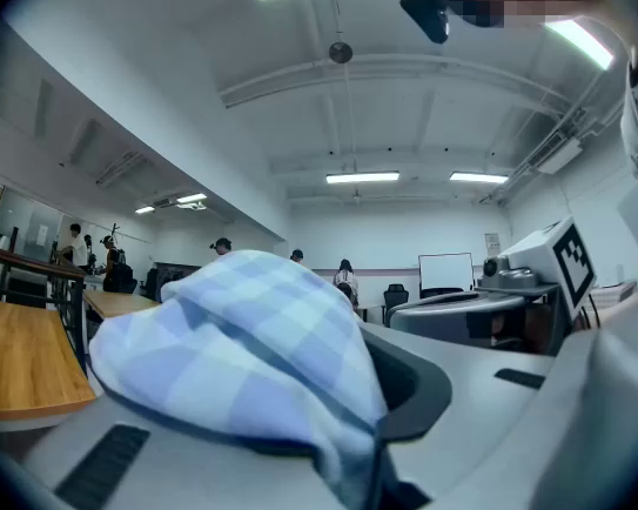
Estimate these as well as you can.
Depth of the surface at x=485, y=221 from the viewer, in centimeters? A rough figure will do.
318 cm, roughly.
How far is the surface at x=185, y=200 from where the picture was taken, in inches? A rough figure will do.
130 in or so.
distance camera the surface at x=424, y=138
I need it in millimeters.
I'd say 2108 mm.
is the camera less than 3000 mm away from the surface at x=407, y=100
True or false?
true
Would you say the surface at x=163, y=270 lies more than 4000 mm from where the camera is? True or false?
false
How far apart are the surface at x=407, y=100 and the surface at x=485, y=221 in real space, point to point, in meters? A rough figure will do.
They're about 3.45 m apart.
